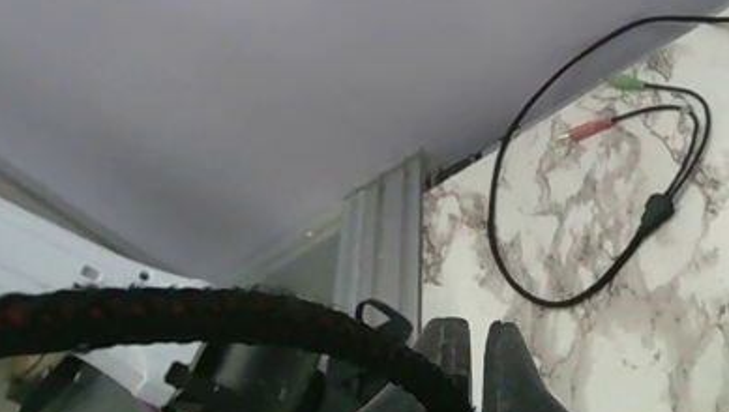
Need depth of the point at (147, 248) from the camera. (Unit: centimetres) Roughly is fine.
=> Looks like 85cm.
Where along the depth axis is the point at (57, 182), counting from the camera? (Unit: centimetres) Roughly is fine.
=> 80cm.
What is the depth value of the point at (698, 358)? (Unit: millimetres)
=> 403mm from the camera.
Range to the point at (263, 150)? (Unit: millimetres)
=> Roughly 755mm from the viewpoint.
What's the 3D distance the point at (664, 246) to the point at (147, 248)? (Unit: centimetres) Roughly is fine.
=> It's about 54cm.
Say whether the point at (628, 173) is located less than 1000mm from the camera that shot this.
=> Yes.
